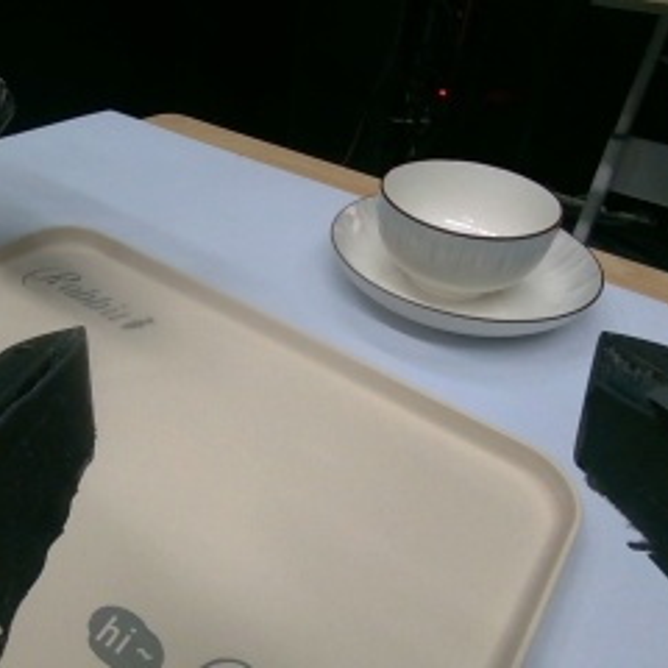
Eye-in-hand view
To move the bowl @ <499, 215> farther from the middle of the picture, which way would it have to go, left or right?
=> right
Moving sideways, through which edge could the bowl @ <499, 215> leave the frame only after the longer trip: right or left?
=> left
